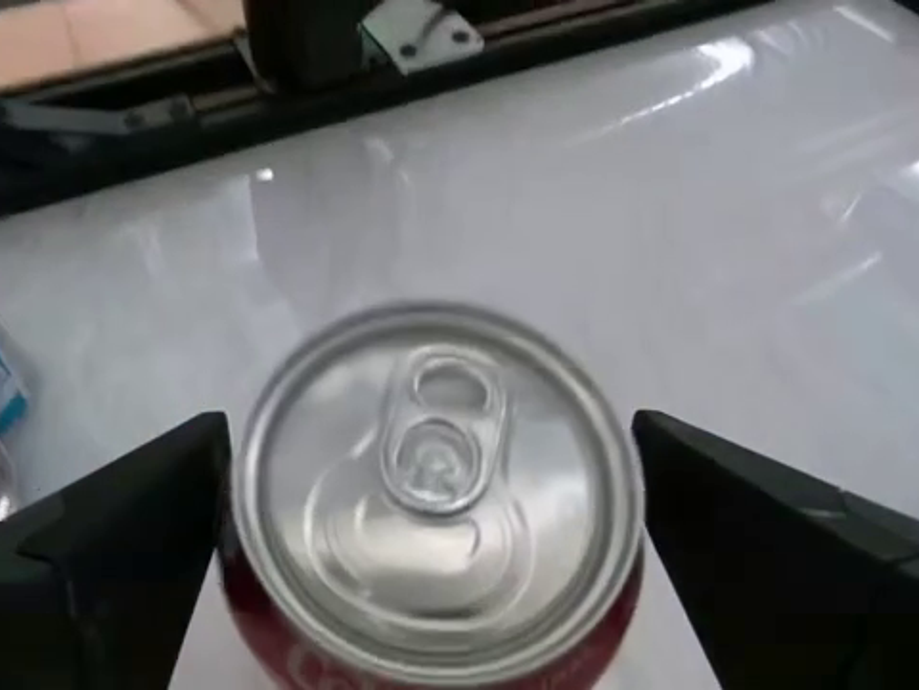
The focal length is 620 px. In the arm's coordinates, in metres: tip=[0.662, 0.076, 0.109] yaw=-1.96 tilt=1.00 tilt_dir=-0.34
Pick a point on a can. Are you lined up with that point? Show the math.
Can: pixel (429, 539)
Going straight down, the gripper lands at: (432, 449)
Offset right in the picture ≈ -0.002 m
Offset up in the picture ≈ -0.022 m
Picture right, in the arm's axes = (cos(yaw), sin(yaw)) = (cos(-1.96), sin(-1.96)) = (-0.379, -0.925)
Picture up, in the arm's axes = (-sin(yaw), cos(yaw)) = (0.925, -0.379)
Move = offset right × picture right + offset up × picture up = -0.002 × (-0.379, -0.925) + (-0.022) × (0.925, -0.379) = (-0.020, 0.010) m
Target = tip + move = (0.662, 0.076) + (-0.020, 0.010) = (0.642, 0.086) m
Distance to move = √((-0.020)² + 0.010²) = 0.022 m
Lined up (within 0.02 m)? 0.022 ≥ 0.02, so no
